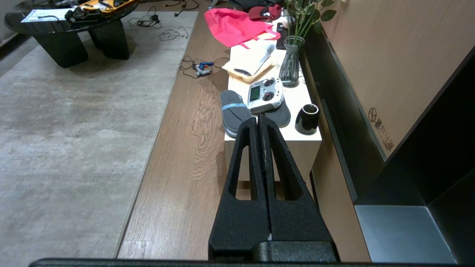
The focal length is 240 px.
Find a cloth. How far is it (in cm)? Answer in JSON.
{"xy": [233, 29], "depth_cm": 151.2}
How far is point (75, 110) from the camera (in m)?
1.63
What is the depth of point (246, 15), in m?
1.68
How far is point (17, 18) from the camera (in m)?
1.65
